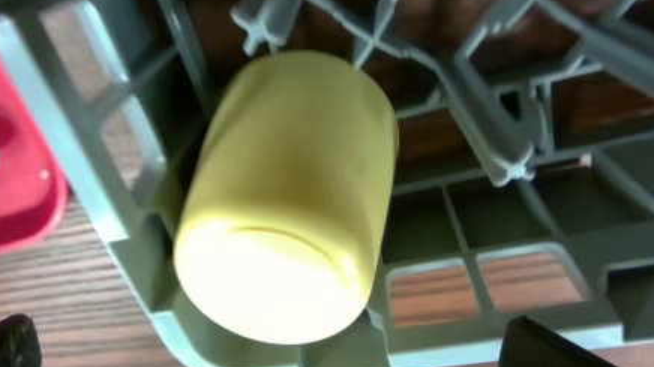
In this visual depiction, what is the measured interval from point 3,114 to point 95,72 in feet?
0.411

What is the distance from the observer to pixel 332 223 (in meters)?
0.132

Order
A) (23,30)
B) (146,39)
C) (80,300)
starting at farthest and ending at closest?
(80,300)
(146,39)
(23,30)

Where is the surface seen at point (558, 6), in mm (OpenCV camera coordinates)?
(85, -66, 187)

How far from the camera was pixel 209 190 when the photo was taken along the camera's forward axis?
0.136 metres

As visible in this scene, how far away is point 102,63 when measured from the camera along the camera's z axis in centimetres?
14.0

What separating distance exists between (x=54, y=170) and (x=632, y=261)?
9.63 inches

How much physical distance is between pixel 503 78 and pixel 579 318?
0.097 meters

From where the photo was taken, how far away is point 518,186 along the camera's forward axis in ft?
0.719

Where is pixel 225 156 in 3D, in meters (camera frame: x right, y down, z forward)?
(-0.030, -0.008, 0.143)

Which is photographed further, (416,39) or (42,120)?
(416,39)

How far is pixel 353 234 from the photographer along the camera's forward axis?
0.135 m

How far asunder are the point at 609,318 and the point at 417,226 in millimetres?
73

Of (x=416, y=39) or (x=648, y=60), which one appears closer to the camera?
(x=648, y=60)

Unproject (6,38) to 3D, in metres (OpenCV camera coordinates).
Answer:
(-0.075, -0.034, 0.104)

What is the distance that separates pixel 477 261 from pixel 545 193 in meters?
0.053

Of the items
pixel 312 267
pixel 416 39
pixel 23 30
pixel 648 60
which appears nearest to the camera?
pixel 23 30

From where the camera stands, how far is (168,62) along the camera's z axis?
18.2cm

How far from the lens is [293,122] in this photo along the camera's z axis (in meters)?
0.148

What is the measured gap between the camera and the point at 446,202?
21.7cm

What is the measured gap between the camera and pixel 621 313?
0.518ft

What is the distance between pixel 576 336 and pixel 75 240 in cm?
24.2

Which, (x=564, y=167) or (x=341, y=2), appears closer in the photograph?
(x=341, y=2)
